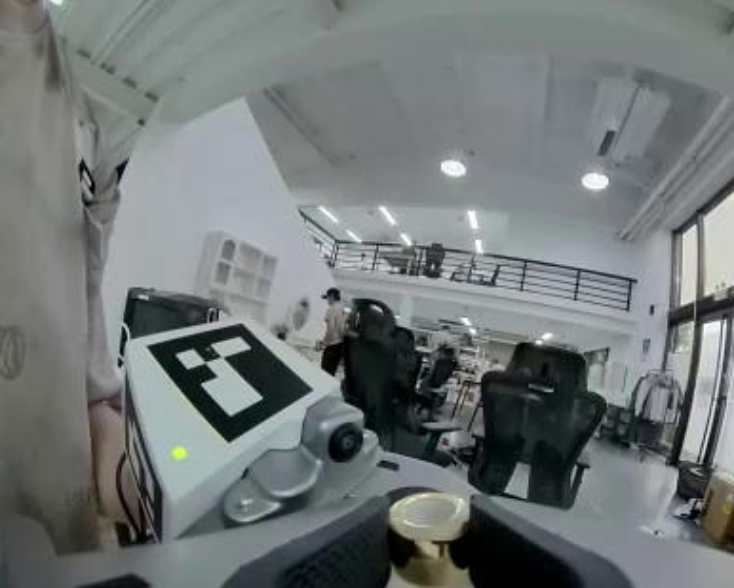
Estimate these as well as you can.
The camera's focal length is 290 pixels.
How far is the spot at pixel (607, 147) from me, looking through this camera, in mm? 3275 mm.
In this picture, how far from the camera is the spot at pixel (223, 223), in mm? 3404 mm.
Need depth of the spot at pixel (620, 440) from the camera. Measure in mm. 3300 mm.
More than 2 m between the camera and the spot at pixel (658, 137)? Yes.
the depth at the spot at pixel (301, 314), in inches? 191.8 in.
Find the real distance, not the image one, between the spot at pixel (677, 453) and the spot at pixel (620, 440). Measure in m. 1.199 m.
